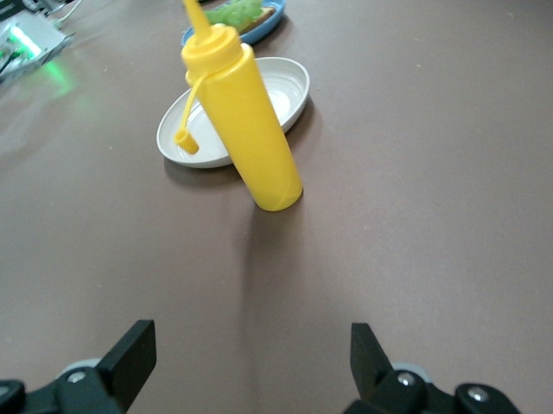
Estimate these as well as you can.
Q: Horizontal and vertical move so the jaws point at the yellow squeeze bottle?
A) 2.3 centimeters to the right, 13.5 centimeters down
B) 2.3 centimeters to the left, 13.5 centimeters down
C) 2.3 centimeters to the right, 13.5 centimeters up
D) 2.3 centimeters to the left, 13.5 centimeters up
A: D
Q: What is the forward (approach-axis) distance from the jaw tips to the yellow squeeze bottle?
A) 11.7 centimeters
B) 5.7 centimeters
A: B
